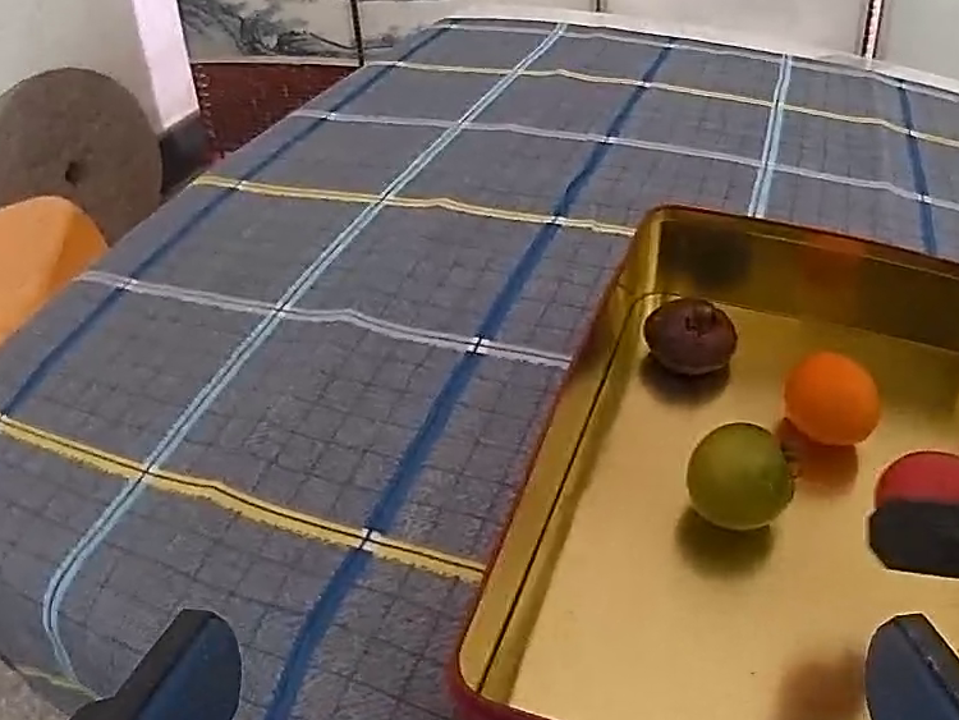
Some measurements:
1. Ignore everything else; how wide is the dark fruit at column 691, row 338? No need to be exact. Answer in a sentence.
For the dark fruit at column 691, row 338, the width is 0.04 metres.
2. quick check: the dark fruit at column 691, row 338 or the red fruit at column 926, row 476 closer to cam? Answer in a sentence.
Between the dark fruit at column 691, row 338 and the red fruit at column 926, row 476, the one that comes first in depth is the red fruit.
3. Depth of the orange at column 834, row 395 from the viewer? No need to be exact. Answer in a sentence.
The range from the camera to the orange at column 834, row 395 is 0.28 metres.
